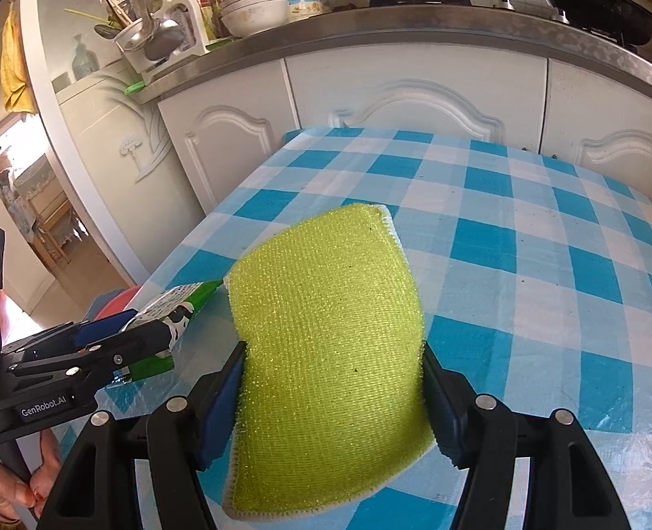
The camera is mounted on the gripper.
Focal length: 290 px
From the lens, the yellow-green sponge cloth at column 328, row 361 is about 8.9 centimeters away.
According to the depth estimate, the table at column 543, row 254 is 19.3 centimeters from the camera.
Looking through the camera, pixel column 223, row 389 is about 8.2 centimeters away.
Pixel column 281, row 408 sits 8.5 centimeters from the camera.
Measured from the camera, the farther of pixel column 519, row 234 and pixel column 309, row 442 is pixel column 519, row 234.
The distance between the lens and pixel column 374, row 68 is 35.4 centimeters.
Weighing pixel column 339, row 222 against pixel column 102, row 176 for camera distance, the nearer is pixel column 339, row 222.
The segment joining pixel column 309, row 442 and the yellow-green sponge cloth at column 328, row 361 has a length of 2.7 centimeters.
